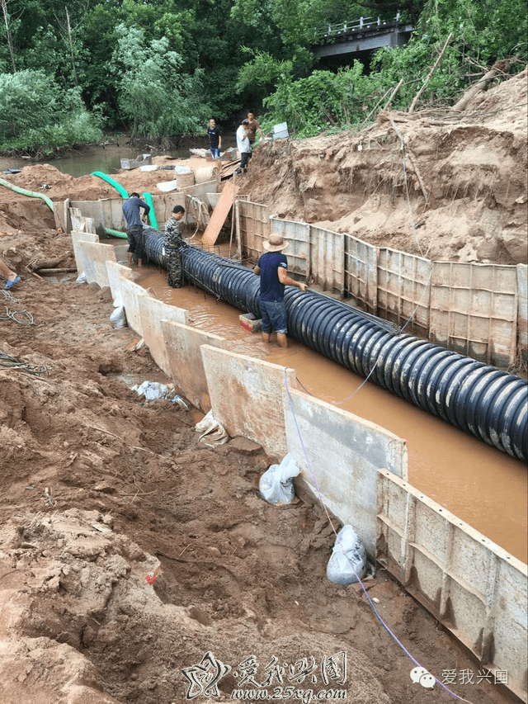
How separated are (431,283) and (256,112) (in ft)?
114

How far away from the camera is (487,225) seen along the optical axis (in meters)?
8.67

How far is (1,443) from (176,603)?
8.13ft

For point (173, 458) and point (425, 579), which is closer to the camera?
point (425, 579)

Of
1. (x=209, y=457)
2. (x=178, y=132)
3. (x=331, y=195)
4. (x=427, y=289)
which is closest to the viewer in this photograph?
(x=209, y=457)

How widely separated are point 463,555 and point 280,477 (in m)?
2.35

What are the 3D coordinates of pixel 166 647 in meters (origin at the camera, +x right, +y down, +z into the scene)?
(-0.68, 2.05, 4.02)

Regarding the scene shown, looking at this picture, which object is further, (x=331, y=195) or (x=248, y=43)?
(x=248, y=43)

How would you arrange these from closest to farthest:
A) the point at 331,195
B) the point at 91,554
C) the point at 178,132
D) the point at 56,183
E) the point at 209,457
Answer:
1. the point at 91,554
2. the point at 209,457
3. the point at 331,195
4. the point at 56,183
5. the point at 178,132

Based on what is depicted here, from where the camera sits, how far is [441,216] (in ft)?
31.1

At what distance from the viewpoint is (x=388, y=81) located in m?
14.7

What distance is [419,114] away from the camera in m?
11.5

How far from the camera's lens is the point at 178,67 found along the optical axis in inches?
1390

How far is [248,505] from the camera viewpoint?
20.8 ft

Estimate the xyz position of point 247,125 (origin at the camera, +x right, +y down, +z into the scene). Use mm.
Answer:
(-470, -6626, 16875)

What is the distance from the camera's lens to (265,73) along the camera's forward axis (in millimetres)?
29484

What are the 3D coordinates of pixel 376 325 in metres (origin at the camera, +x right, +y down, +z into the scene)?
(1.65, -0.39, 8.45)

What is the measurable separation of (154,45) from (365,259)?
99.2ft

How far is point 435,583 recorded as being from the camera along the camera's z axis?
4945 millimetres

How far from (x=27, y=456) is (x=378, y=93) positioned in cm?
1244

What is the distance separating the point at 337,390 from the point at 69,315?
6.06 meters

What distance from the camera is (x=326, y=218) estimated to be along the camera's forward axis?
40.0 ft

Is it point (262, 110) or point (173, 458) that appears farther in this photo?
point (262, 110)
